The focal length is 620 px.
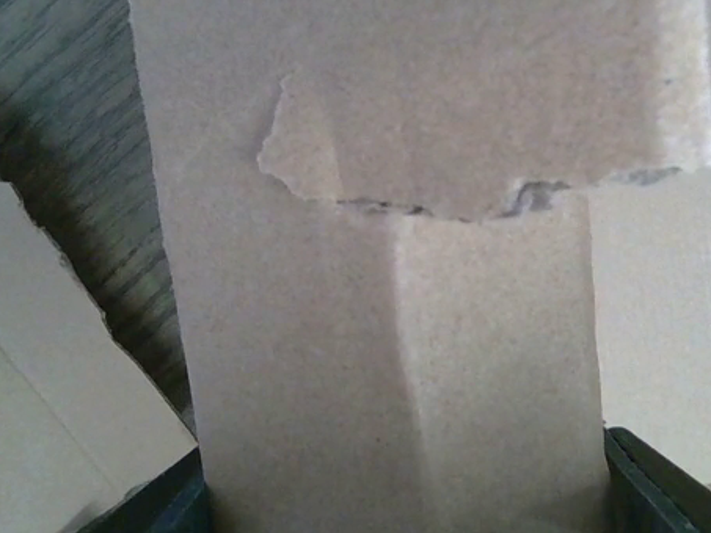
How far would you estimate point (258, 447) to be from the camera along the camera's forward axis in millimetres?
78

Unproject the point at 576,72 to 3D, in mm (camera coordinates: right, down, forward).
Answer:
(24, -21, 63)

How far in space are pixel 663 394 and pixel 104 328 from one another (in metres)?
0.23

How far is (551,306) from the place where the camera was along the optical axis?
0.239 ft

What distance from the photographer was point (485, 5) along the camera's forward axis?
64 millimetres

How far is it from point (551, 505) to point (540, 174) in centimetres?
4.2

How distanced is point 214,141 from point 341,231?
18 millimetres

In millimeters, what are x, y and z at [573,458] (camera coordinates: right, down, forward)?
(28, 24, 76)

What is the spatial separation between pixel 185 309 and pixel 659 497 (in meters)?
0.06

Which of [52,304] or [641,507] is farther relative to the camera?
[52,304]

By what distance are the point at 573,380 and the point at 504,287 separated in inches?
0.61

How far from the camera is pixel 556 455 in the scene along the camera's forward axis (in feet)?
0.25

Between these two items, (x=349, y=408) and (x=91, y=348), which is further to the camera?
(x=91, y=348)

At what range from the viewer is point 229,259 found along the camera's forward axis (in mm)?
75

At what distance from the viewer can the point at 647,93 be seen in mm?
62

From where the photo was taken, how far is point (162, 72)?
0.07 metres

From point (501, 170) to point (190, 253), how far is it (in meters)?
0.04

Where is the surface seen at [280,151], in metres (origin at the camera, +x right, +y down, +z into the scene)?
(-0.009, -0.013, 0.071)

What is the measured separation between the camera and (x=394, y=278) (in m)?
0.07

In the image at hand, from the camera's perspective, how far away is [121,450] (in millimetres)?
258

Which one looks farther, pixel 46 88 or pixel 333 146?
pixel 46 88
